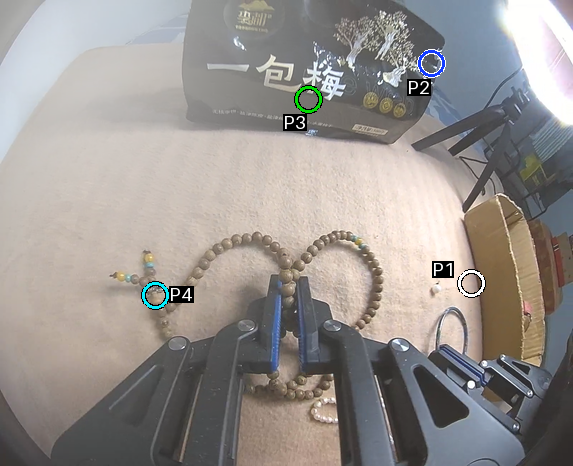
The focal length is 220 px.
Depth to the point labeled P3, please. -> Roughly 16.2 centimeters.
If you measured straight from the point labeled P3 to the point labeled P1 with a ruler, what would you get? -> Best guess: 26.6 centimeters.
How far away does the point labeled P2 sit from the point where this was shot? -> Roughly 14.6 centimeters from the viewpoint.
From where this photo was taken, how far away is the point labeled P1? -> Approximately 18.7 centimeters.
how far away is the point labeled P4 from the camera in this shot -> Approximately 10.8 centimeters.
